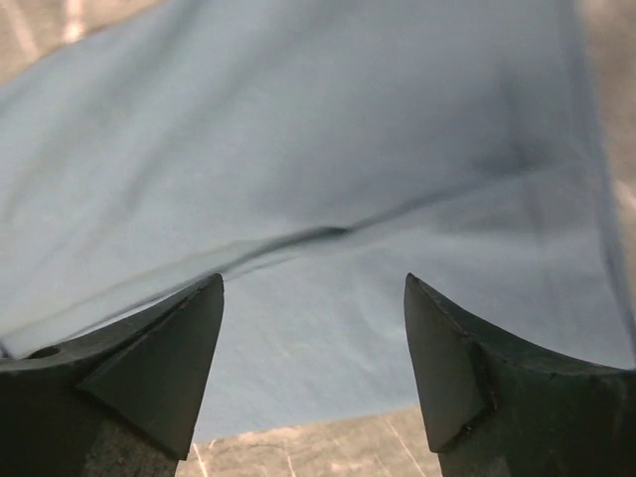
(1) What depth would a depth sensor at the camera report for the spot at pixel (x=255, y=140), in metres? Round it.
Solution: 0.19
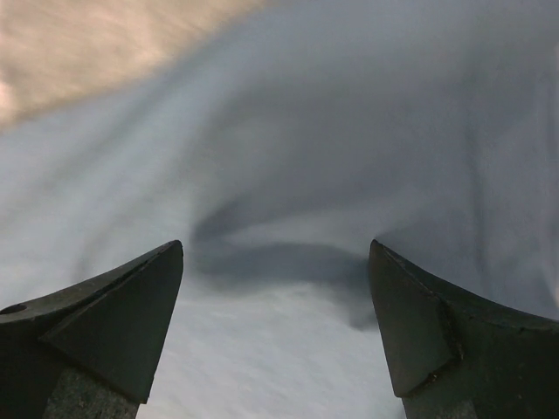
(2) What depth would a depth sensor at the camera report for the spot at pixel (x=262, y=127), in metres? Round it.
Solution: 0.14
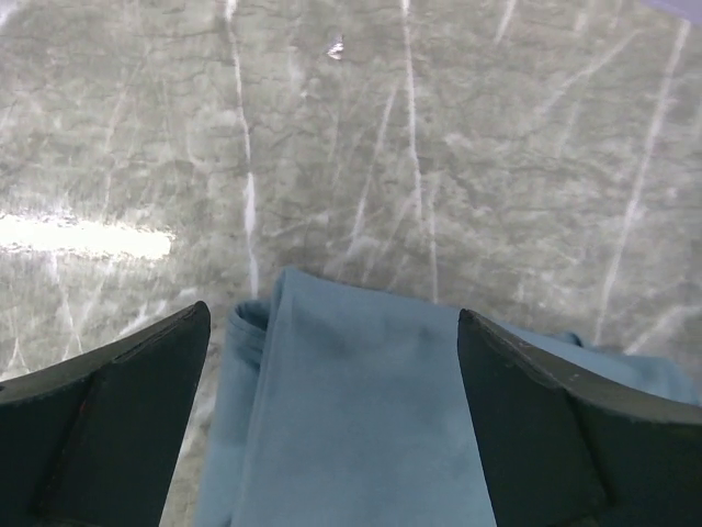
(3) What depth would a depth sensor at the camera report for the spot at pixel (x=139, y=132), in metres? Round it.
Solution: 0.21
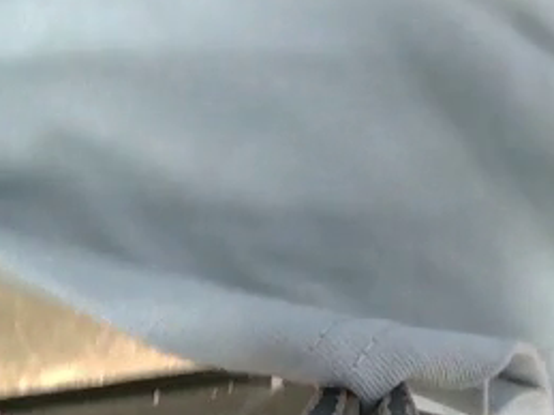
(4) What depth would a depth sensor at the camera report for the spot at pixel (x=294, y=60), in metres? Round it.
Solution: 0.21
